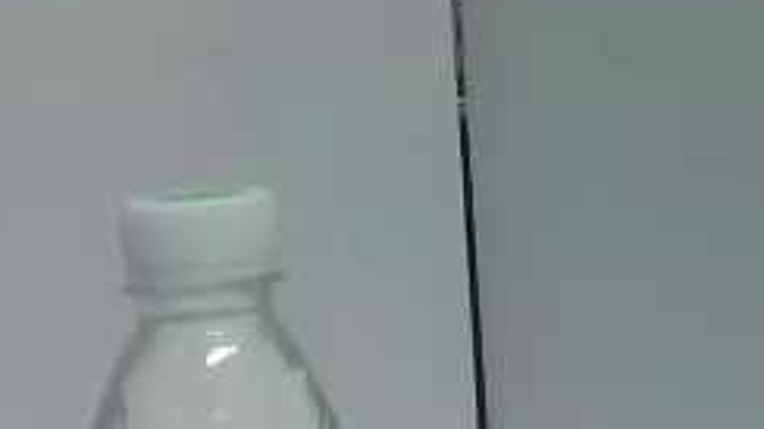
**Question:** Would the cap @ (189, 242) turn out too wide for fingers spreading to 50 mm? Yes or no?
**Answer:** no

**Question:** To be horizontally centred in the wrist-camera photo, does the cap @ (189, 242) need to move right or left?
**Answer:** right

